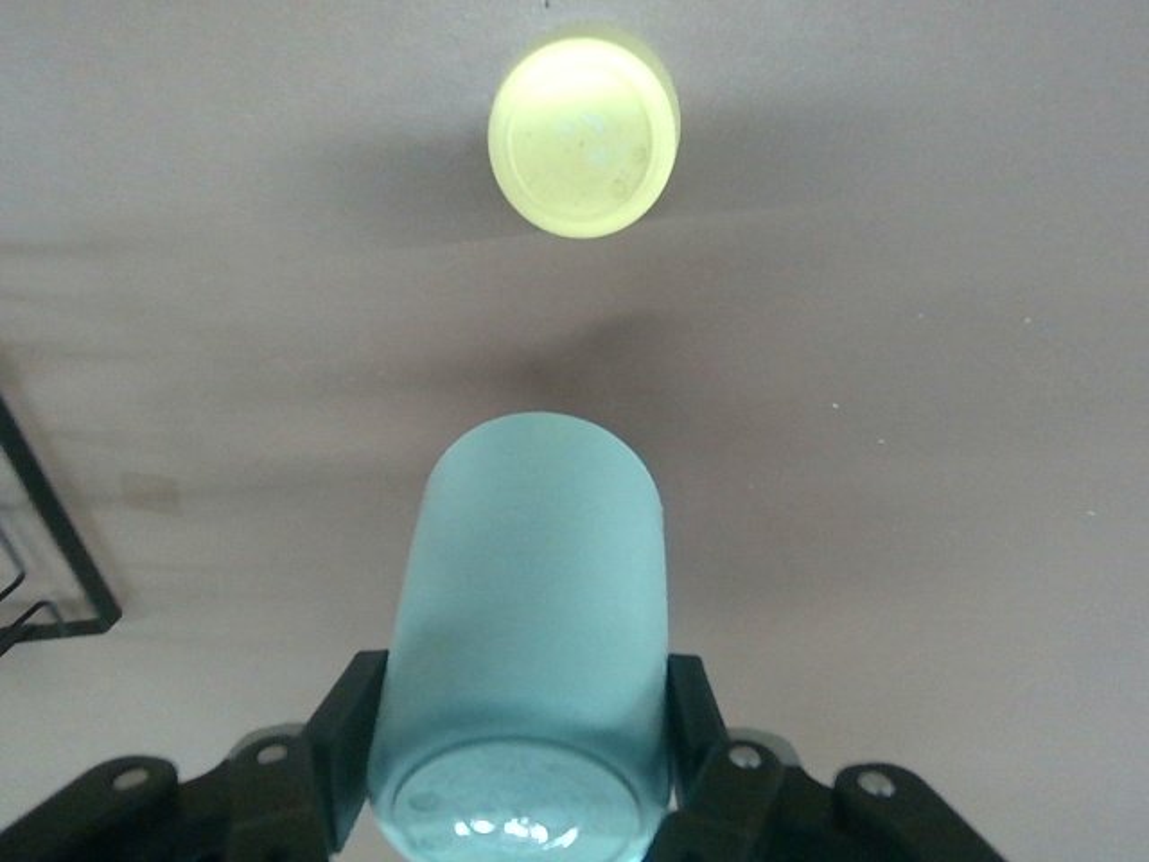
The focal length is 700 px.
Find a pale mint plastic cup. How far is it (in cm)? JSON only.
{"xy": [521, 746], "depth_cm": 11.8}
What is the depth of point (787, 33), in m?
0.265
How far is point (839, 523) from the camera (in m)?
0.365
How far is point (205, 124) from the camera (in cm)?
28.3
